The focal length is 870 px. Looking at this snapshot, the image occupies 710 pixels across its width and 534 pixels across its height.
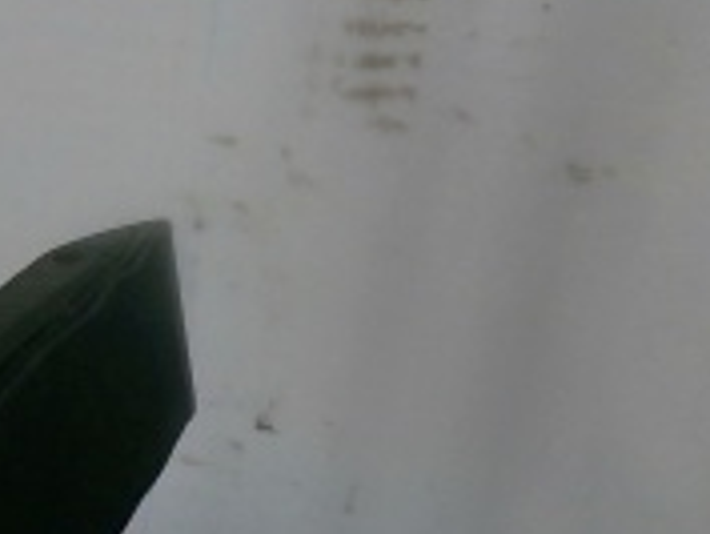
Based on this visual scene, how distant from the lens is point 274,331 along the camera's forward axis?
1.042 ft

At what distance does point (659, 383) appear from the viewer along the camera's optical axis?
28.0cm

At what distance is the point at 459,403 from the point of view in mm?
301

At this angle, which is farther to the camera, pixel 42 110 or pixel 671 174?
pixel 42 110

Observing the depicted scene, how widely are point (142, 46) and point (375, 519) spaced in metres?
0.188

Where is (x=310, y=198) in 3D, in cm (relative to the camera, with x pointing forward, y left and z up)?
(30.9, 1.4, 2.4)

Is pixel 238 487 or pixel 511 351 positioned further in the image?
pixel 238 487

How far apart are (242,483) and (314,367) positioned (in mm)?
52

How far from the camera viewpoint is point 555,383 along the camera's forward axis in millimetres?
290

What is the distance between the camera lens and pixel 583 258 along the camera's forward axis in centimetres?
28.3

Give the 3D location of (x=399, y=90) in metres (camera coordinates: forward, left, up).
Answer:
(0.296, -0.016, 0.060)

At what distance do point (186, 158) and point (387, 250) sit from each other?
8.0cm

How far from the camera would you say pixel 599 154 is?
27.8 cm

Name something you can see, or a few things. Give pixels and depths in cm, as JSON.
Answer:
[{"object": "white sheet", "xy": [643, 351], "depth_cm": 28.0}]

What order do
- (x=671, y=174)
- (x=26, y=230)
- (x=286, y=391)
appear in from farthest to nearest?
(x=26, y=230), (x=286, y=391), (x=671, y=174)

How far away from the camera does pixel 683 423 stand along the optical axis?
0.279 metres

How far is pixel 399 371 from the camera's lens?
1.003ft

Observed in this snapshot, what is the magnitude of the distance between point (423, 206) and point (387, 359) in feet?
0.180
